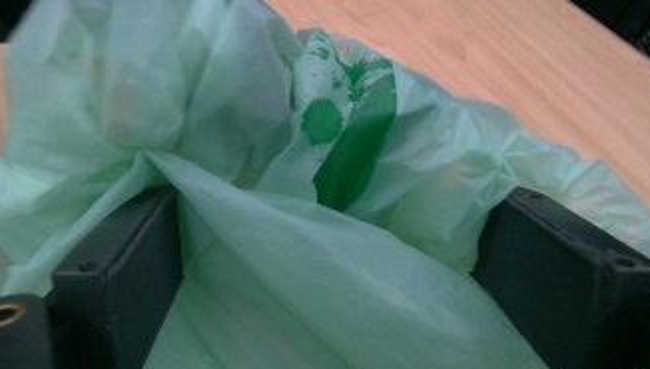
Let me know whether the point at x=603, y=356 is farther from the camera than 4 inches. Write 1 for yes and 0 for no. 0
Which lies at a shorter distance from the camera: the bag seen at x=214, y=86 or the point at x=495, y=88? The bag seen at x=214, y=86
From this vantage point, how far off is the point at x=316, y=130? ~3.4 inches
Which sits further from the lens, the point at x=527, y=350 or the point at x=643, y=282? The point at x=527, y=350
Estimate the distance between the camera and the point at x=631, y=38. ~61.2 inches
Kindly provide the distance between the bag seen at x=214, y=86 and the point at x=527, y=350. ~3.1 inches
